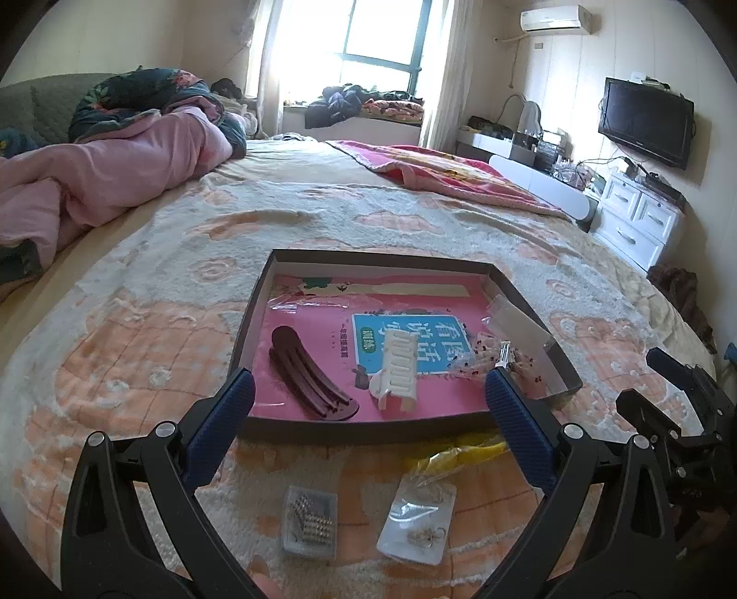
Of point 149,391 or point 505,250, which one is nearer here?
point 149,391

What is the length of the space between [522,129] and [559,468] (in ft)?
10.54

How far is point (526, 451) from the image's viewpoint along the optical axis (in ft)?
0.23

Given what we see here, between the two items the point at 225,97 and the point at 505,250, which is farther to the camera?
the point at 225,97

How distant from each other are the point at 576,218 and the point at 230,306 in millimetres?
1919

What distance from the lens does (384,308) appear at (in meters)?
0.32

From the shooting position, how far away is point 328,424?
160 mm

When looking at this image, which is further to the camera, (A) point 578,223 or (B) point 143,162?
(A) point 578,223

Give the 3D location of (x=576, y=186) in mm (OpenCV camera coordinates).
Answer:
(1563, -802, 1588)

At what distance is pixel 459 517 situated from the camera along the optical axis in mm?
139

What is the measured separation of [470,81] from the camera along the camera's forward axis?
2.21 meters

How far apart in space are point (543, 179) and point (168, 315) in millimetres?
2215

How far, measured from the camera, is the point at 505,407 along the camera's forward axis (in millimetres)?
91

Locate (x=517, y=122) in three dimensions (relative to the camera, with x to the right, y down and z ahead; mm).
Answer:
(1614, -1854, 2353)

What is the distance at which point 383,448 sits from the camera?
18.4cm

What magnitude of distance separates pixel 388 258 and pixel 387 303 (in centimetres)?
6.3

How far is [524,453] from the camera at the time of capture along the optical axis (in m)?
0.07
